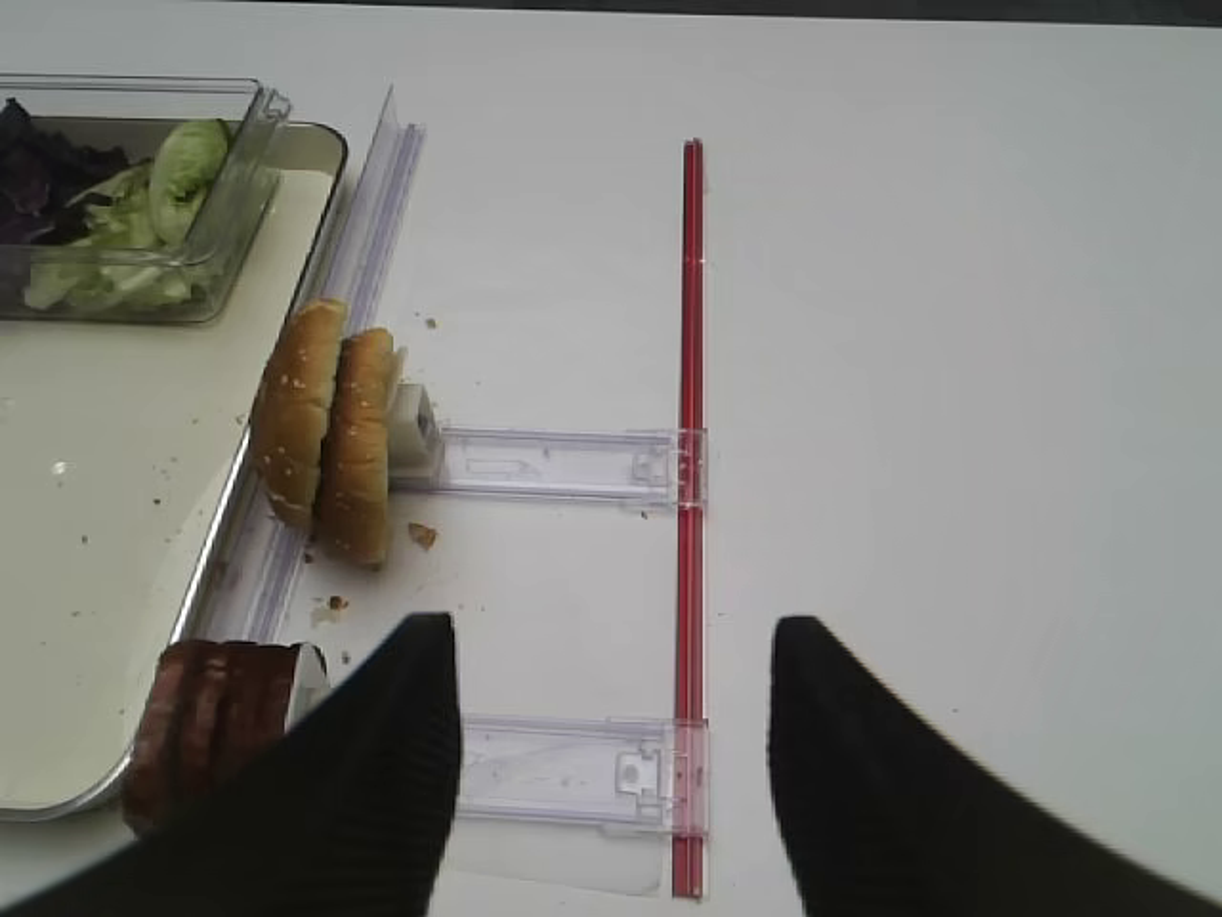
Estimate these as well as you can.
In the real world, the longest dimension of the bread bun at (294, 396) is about 8 centimeters.
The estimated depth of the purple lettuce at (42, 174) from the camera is 48 centimeters.
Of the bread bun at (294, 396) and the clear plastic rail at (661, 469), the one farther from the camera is the clear plastic rail.
